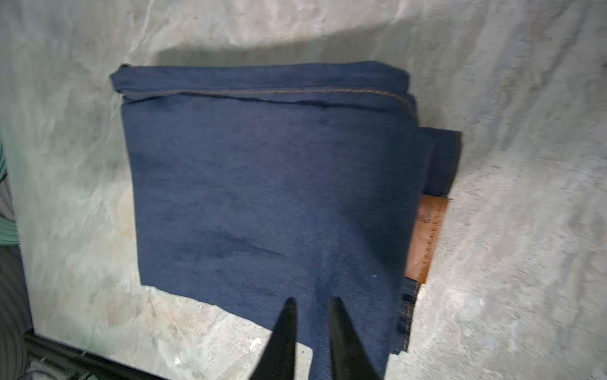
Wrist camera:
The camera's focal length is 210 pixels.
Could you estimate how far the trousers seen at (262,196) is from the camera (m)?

0.183

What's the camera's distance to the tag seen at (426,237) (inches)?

6.4

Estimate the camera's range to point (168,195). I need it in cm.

23.0

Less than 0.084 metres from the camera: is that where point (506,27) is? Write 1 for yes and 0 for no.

0

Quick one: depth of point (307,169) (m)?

0.170

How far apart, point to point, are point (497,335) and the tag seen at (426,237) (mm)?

95

